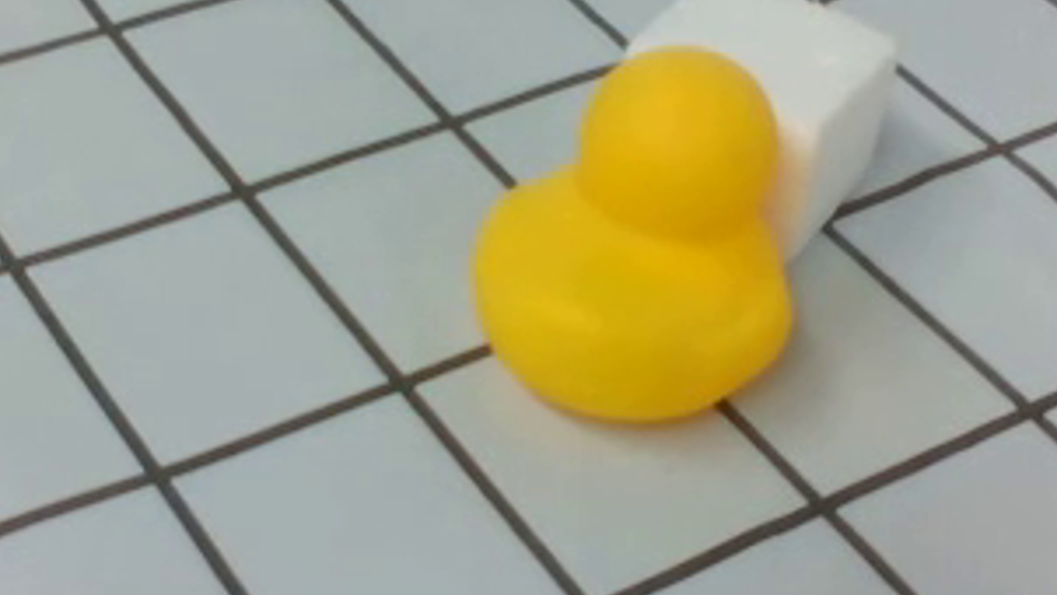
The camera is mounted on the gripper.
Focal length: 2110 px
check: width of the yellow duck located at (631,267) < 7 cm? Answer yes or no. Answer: Yes
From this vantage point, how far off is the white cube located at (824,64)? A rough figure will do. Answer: About 32 cm
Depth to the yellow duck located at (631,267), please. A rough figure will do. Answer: About 29 cm
